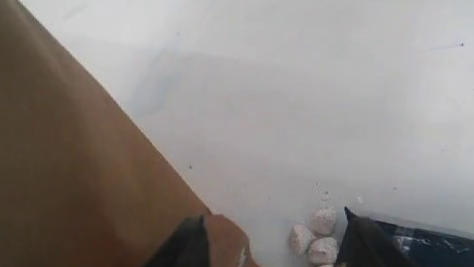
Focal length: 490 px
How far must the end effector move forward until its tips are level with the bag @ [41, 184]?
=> approximately 2.6 centimeters
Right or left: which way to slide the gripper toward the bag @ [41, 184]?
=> left
